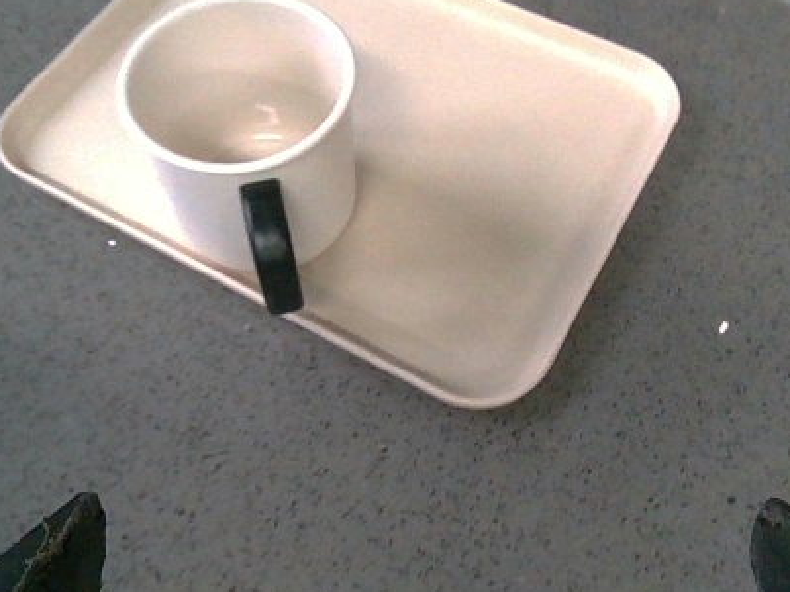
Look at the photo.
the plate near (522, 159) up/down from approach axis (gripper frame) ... Down by 47 millimetres
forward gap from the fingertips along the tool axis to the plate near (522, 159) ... 313 millimetres
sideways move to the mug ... Left by 71 millimetres
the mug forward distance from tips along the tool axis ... 309 millimetres
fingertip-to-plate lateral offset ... Right by 70 millimetres
